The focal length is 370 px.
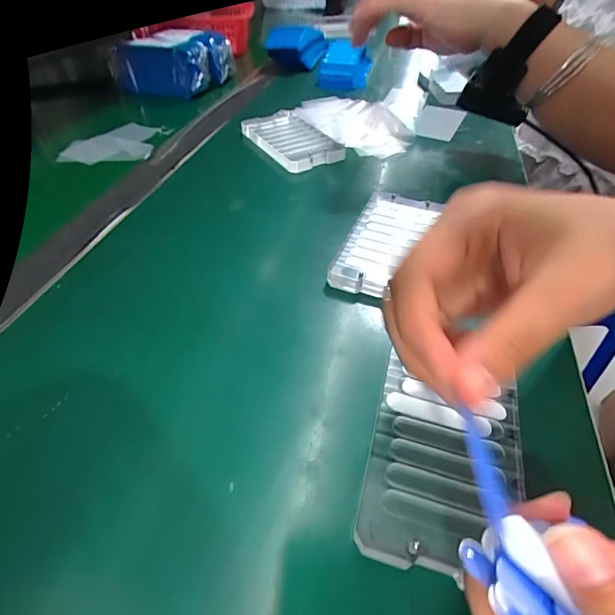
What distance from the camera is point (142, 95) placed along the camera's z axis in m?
0.543

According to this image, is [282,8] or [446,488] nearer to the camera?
[446,488]

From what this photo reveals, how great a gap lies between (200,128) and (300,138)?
5.06 inches

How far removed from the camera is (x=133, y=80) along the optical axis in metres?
0.533

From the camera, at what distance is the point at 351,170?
394 millimetres

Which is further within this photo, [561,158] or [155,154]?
[561,158]

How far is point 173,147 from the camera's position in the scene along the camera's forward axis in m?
0.415

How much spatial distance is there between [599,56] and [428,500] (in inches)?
14.75

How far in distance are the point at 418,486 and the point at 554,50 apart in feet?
1.262

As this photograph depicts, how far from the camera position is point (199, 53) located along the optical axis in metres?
0.521

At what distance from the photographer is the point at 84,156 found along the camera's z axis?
0.420 m

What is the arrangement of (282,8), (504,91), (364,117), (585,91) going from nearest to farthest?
1. (585,91)
2. (504,91)
3. (364,117)
4. (282,8)

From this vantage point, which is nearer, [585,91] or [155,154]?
[585,91]

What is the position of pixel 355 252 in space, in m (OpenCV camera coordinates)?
(0.036, -0.041, 0.281)

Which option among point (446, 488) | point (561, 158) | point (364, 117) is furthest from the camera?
point (561, 158)

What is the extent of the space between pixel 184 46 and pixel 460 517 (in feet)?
2.008

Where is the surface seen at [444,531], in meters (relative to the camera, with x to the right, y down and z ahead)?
(0.056, 0.092, 0.154)

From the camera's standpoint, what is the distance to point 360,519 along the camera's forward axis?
6.18 inches

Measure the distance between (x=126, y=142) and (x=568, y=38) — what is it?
0.444 m

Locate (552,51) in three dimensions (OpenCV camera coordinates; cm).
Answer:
(21.6, -22.5, 33.0)

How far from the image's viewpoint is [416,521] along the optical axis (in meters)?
0.157

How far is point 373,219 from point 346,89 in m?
0.364

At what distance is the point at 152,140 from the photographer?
444 millimetres
